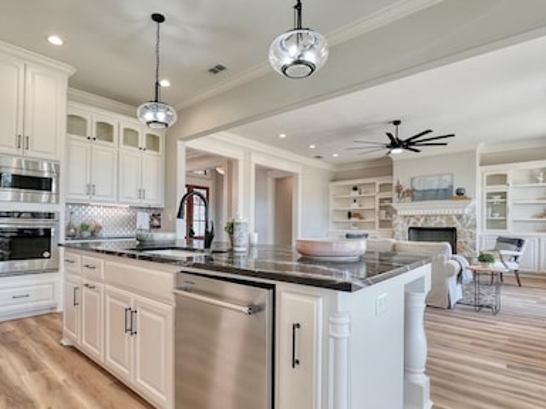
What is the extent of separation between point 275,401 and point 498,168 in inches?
326

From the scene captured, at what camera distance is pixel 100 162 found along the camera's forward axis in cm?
442

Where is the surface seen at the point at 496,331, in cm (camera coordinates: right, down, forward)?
(229, 133, 351)

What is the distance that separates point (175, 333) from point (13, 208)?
2980 millimetres

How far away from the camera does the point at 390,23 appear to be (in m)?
2.95

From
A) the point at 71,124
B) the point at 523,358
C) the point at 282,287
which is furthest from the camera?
the point at 71,124

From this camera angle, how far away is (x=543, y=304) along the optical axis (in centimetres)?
477

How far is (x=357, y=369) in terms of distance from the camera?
1.15 meters

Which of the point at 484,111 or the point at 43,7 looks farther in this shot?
the point at 484,111

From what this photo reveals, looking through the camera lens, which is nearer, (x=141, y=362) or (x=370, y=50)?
(x=141, y=362)

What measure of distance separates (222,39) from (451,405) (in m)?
3.56

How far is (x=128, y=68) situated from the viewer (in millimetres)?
3910

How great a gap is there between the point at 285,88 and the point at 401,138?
13.4 ft

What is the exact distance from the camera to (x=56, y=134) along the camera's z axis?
3.76 meters

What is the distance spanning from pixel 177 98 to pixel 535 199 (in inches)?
295

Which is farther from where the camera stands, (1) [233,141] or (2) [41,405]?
(1) [233,141]

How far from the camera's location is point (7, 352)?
250cm

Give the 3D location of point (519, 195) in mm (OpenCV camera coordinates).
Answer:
(5281, -162, 7559)

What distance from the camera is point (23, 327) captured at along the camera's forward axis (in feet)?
10.3

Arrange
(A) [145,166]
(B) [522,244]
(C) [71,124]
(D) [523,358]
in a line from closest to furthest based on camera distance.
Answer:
(D) [523,358]
(C) [71,124]
(A) [145,166]
(B) [522,244]

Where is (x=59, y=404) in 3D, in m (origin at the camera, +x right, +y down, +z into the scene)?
(-1.29, 1.20, 1.82)

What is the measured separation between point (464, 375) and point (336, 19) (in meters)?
3.07

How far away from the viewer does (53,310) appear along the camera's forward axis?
3.67 metres
